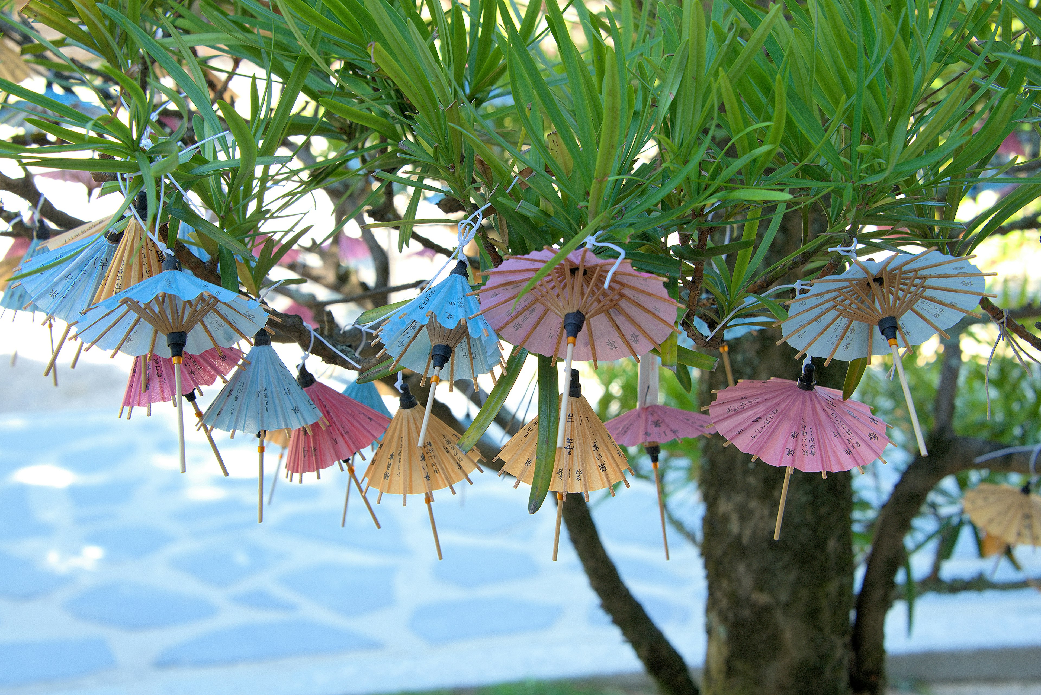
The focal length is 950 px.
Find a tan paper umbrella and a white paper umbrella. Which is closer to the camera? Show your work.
Tan paper umbrella: at (572, 458), depth ≈ 78.5 cm
White paper umbrella: at (884, 311), depth ≈ 69.8 cm
Comparison: 69.8 < 78.5
Answer: white paper umbrella
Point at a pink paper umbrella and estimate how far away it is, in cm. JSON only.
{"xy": [578, 310], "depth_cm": 66.4}
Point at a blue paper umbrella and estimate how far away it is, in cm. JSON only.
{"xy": [172, 318], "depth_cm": 70.8}
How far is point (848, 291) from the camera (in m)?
0.698
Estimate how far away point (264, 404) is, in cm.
77.3
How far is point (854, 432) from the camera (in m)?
0.779
